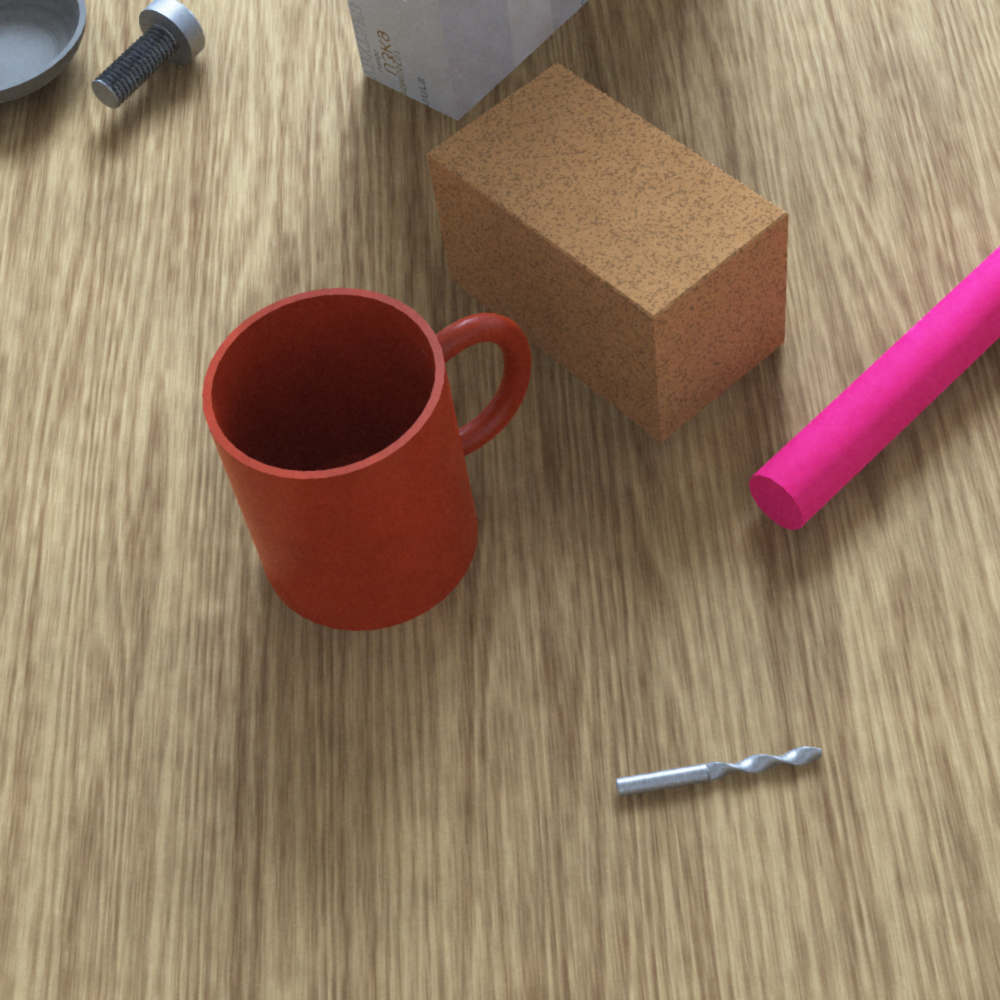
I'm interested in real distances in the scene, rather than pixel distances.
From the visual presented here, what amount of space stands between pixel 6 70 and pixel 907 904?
0.555 m

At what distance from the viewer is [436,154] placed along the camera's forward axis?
2.203 ft

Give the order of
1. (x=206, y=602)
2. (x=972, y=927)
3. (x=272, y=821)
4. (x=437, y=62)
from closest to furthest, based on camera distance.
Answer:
(x=972, y=927)
(x=272, y=821)
(x=206, y=602)
(x=437, y=62)

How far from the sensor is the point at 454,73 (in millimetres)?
765

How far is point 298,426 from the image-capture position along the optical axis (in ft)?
2.148

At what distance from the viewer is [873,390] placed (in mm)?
643

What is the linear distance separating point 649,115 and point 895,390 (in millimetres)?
198

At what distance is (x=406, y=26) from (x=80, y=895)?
0.384 m

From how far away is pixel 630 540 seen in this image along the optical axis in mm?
648

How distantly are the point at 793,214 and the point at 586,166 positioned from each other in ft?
0.374

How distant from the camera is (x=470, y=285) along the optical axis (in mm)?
718

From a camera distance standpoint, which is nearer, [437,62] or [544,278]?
[544,278]

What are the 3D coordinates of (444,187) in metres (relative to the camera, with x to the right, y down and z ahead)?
(-0.021, -0.118, 0.680)

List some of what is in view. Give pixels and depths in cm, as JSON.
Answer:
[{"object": "box", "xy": [613, 248], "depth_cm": 63.4}]

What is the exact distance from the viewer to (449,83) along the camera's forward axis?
0.768 meters

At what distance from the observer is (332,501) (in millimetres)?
573

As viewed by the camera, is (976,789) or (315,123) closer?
(976,789)

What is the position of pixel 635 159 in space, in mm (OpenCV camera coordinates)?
(50, -125, 659)
